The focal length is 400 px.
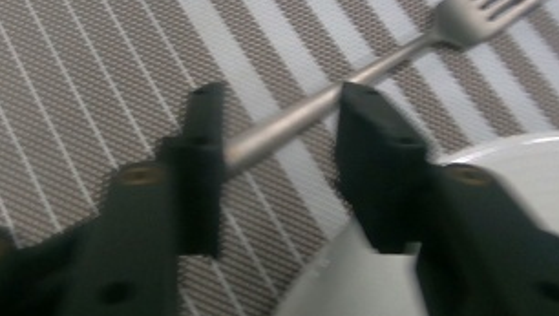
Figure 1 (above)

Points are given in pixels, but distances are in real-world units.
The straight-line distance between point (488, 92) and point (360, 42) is 2.1 inches.
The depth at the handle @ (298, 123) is 5.7 inches.
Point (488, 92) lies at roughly 6.3 inches from the camera.
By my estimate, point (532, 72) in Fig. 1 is 6.5 inches from the camera.
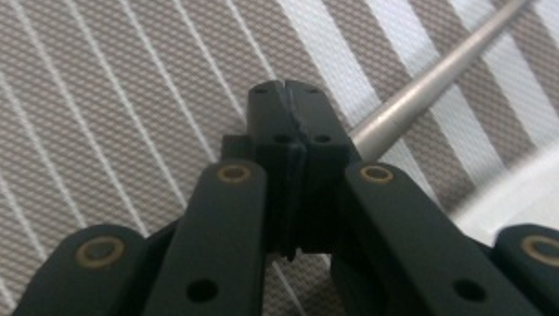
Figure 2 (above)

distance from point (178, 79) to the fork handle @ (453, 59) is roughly 3.1 inches
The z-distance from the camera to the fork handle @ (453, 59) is 4.6 inches.
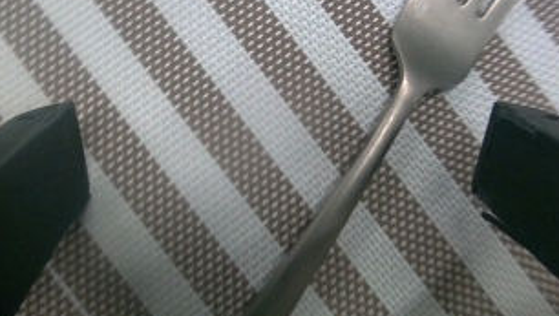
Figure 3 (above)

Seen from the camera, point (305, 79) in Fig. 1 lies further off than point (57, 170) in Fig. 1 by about 0.9 inches.
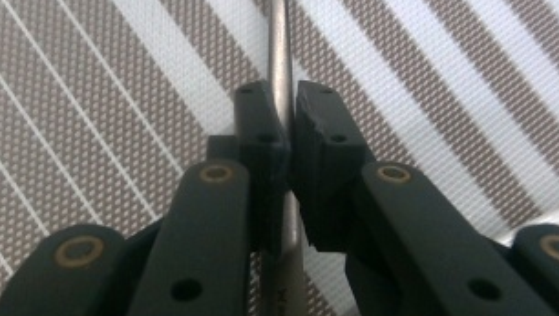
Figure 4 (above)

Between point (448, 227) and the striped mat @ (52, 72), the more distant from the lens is the striped mat @ (52, 72).
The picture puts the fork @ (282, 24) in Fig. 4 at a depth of 4.4 inches.
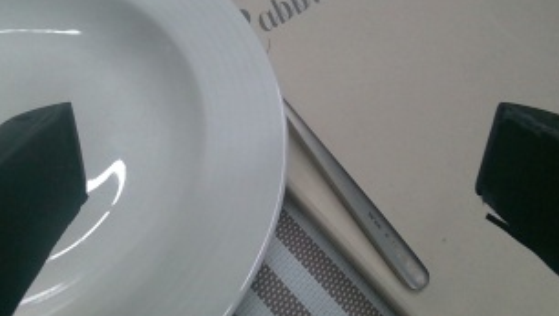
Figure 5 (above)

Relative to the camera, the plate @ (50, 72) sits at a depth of 6.6 inches.
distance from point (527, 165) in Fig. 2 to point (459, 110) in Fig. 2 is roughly 1.0 inches
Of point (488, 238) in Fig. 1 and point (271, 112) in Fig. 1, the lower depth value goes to point (488, 238) in Fig. 1.
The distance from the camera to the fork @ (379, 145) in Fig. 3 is 3.9 inches.
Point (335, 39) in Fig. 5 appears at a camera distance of 8.9 inches.
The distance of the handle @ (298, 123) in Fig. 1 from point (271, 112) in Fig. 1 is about 0.4 inches.
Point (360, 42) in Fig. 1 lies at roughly 6.2 inches from the camera.
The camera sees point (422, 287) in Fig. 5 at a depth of 6.9 inches.
